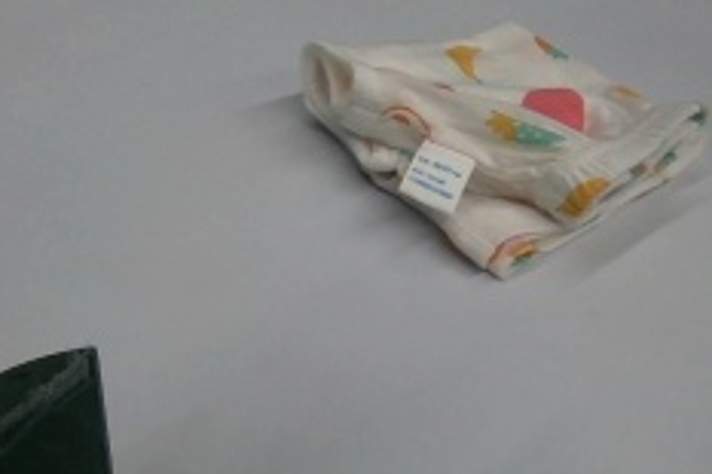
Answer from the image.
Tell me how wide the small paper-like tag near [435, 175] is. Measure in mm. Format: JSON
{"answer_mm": 20}

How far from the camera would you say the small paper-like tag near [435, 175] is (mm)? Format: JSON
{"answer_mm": 232}

